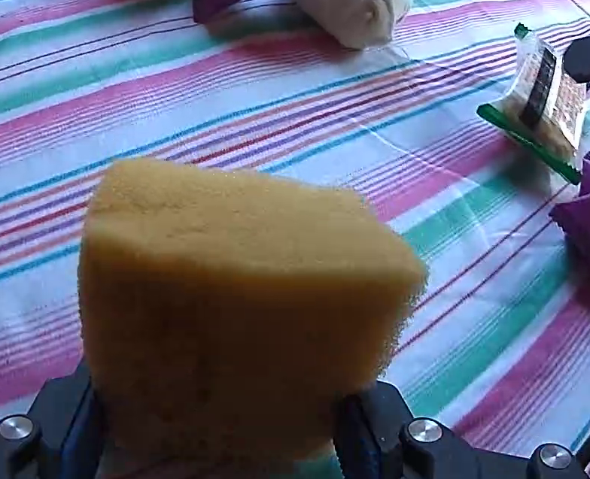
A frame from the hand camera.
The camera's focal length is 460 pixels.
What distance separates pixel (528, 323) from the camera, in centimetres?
Approximately 15.8 centimetres.
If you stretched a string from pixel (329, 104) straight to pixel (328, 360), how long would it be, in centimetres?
roughly 14.0 centimetres
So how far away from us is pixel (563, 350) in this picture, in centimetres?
About 15.4 centimetres from the camera.
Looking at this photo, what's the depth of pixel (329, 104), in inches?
The camera is 7.8 inches from pixel (329, 104).
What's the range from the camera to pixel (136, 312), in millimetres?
Looks like 75 millimetres.
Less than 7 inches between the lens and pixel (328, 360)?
Yes.
